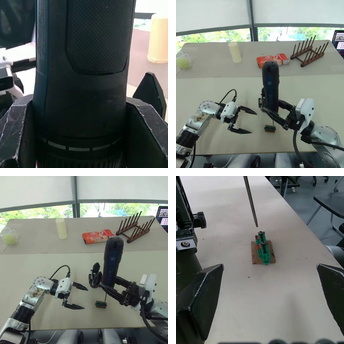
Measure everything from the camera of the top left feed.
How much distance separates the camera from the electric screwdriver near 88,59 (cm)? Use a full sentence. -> The image puts the electric screwdriver near 88,59 at a depth of 6.5 cm.
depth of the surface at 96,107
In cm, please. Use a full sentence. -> The surface at 96,107 appears at a camera distance of 7.1 cm.
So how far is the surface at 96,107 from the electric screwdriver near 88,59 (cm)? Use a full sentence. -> The actual distance between the surface at 96,107 and the electric screwdriver near 88,59 is close to 1.8 cm.
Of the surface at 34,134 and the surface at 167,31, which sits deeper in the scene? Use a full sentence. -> Between the surface at 34,134 and the surface at 167,31, the object deeper in the scene is the surface at 167,31.
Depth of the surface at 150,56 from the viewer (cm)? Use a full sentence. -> The depth of the surface at 150,56 is 55.6 cm.
